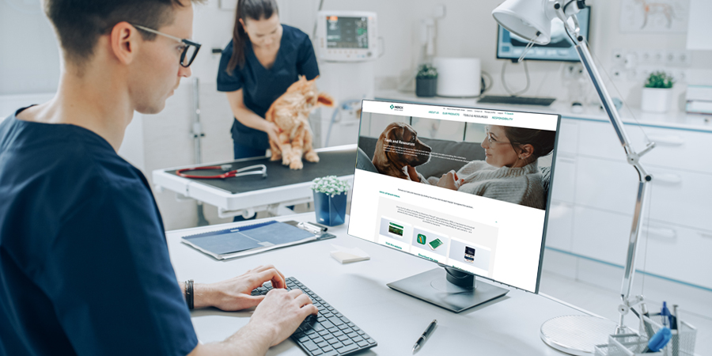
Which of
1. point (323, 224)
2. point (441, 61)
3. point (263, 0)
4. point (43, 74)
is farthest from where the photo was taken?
point (441, 61)

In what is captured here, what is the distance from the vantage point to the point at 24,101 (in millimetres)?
2855

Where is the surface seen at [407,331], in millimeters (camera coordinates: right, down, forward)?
(102, 301, 1066)

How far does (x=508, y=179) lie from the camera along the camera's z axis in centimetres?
109

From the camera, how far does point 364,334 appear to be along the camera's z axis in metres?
1.02

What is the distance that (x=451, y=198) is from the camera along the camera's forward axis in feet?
3.87

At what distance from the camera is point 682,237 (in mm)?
2811

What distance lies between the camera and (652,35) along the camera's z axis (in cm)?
329

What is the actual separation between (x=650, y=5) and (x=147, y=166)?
127 inches

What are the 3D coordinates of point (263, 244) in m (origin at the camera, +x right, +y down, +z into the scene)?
(-0.27, 0.19, 1.56)

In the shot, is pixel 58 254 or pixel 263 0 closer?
pixel 58 254

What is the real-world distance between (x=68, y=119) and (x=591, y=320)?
103cm

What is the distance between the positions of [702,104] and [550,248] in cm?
116

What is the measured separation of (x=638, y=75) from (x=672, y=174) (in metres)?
0.86

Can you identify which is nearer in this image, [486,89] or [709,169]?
[709,169]

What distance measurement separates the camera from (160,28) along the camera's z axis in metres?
0.83

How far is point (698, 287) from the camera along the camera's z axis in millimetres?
2812

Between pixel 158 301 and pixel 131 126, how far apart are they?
8.85 ft

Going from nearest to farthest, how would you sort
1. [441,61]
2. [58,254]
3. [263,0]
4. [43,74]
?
1. [58,254]
2. [263,0]
3. [43,74]
4. [441,61]

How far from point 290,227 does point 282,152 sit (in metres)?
1.01

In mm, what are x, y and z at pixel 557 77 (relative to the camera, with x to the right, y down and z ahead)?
(1397, -700, 3766)

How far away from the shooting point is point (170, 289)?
0.77 metres

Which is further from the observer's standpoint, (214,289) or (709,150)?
(709,150)
